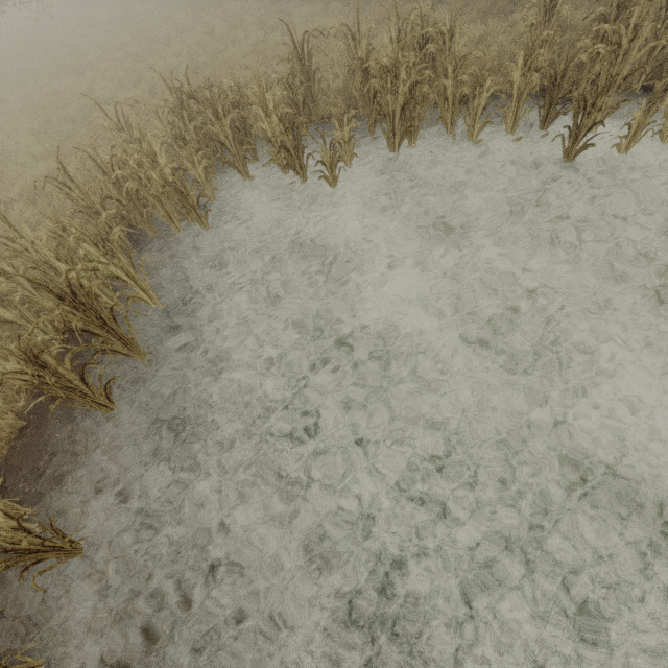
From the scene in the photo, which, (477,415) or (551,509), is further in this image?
(477,415)

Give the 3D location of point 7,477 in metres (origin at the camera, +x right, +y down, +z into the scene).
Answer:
(-4.39, 1.93, 4.49)

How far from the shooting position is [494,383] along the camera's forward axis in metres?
4.21

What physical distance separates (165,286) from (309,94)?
5720mm

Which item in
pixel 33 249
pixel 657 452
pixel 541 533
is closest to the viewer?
pixel 541 533

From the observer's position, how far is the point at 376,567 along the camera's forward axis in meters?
3.36

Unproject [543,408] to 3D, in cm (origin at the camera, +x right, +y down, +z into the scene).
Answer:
(248, 89, 396)

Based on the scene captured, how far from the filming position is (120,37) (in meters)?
16.0

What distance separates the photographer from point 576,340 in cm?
433

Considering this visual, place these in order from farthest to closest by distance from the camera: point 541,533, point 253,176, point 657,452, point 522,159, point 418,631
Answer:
point 253,176, point 522,159, point 657,452, point 541,533, point 418,631

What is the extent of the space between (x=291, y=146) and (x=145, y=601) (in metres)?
7.27

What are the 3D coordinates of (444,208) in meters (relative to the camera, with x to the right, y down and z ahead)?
(2.00, -2.28, 6.07)

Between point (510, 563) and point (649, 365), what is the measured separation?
289 cm

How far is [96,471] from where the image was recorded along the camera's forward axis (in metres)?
4.36

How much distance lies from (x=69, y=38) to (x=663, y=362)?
30014 millimetres

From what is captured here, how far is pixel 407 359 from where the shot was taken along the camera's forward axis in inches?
181

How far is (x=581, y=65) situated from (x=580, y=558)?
326 inches

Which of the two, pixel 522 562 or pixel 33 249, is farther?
pixel 33 249

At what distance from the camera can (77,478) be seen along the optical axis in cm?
434

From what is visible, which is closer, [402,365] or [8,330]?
[402,365]

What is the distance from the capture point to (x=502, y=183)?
241 inches

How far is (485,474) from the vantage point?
3676 mm

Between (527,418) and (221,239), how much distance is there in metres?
6.02
